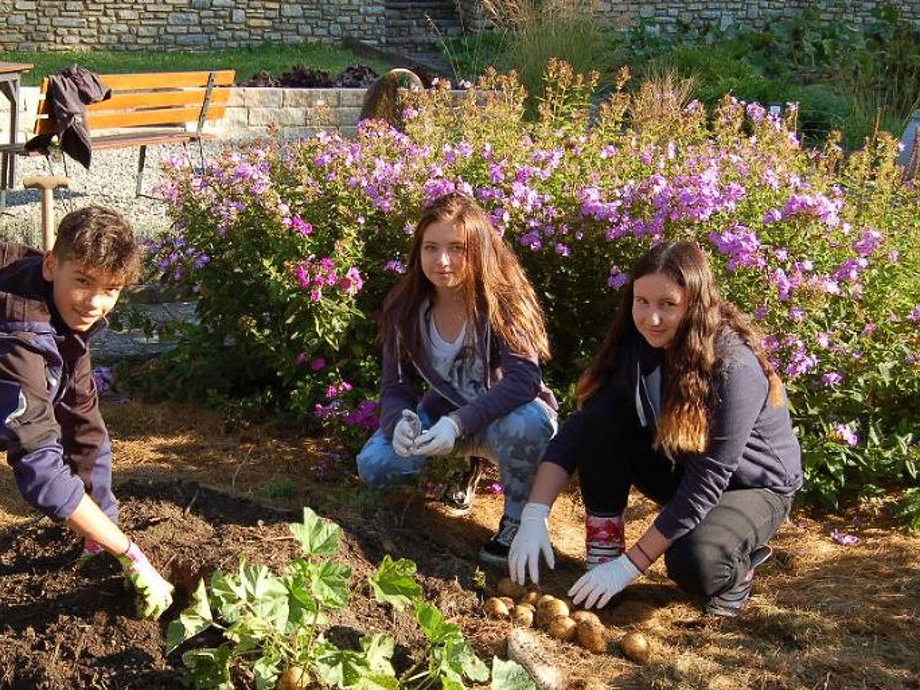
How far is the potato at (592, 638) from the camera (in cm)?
342.7
